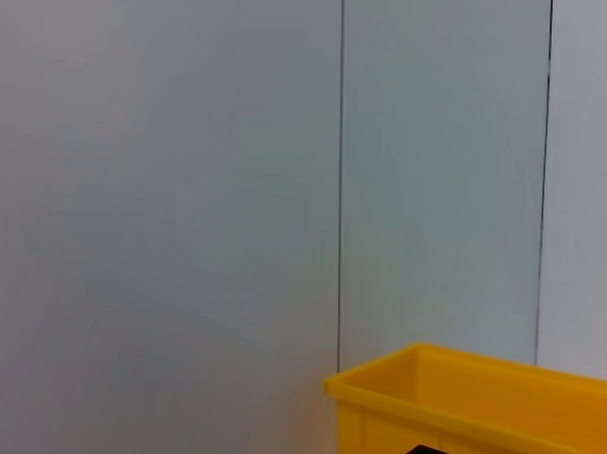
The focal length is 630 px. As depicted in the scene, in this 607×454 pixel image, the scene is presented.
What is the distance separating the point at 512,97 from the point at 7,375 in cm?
61.0

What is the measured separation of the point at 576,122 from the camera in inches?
31.28

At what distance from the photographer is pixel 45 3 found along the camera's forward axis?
0.361 m

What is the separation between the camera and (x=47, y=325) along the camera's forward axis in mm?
362

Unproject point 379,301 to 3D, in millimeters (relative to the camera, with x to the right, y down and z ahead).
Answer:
(70, 69, 587)

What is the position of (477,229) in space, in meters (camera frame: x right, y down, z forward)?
(0.193, 0.003, 0.708)

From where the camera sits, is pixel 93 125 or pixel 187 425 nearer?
pixel 93 125

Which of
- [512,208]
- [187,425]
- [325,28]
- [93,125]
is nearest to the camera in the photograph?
[93,125]

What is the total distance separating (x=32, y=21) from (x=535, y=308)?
69.4 centimetres

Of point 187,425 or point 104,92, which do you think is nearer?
point 104,92

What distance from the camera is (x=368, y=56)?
0.548 m

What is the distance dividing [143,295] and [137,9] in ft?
0.584

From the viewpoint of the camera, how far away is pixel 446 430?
411 millimetres

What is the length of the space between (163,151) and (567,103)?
580 millimetres

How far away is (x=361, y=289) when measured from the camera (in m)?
0.566

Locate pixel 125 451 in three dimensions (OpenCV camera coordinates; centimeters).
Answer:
(-11.2, 14.2, 40.2)

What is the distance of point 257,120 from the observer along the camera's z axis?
464 mm

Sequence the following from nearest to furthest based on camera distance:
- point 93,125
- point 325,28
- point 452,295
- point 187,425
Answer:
point 93,125, point 187,425, point 325,28, point 452,295

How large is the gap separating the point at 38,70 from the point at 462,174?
1.477 ft

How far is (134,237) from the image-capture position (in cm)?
39.8

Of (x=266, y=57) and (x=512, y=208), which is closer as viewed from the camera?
(x=266, y=57)

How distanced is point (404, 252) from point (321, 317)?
4.94 inches

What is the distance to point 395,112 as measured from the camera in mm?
582
